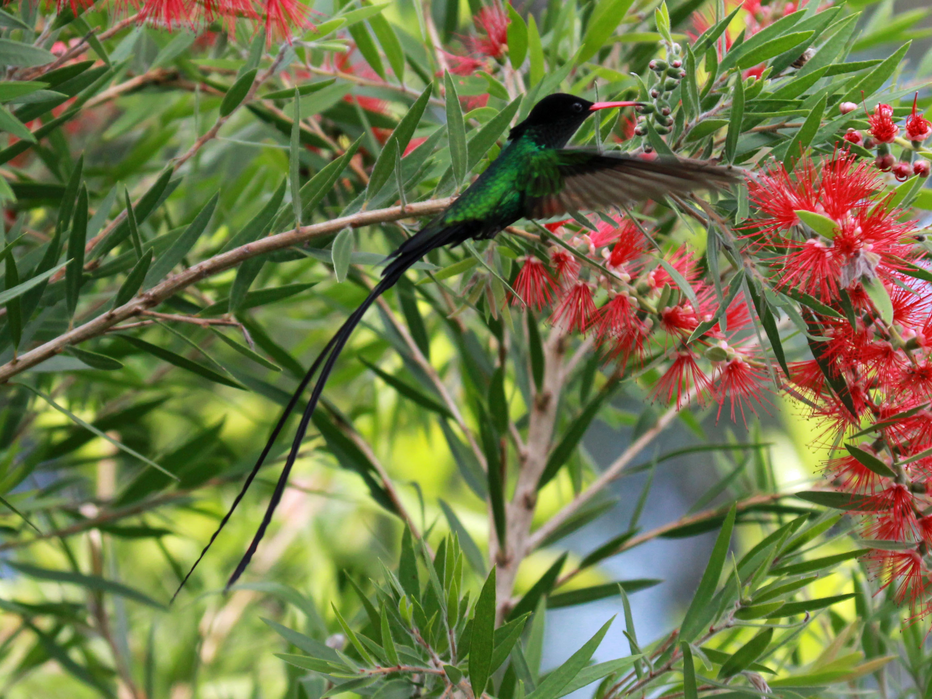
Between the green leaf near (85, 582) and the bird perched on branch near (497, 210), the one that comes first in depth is the bird perched on branch.
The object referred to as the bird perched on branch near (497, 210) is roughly 0.215 m long.
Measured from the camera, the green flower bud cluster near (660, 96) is 0.392 m away.
